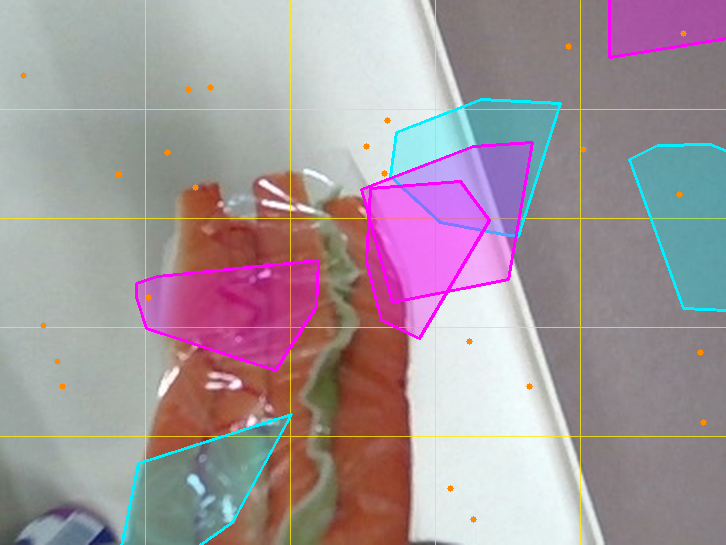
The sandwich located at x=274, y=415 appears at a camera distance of 120 mm.
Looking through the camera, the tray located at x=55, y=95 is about 341 mm away.
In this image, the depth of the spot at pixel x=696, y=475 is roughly 349 mm.
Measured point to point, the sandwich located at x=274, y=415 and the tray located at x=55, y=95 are 273 mm apart.
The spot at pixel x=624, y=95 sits 330 mm from the camera.
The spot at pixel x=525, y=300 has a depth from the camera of 340 mm.
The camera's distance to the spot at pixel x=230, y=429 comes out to 119 mm.
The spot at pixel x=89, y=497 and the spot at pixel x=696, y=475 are 276 mm apart.
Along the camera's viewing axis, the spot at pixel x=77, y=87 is 340 mm out.
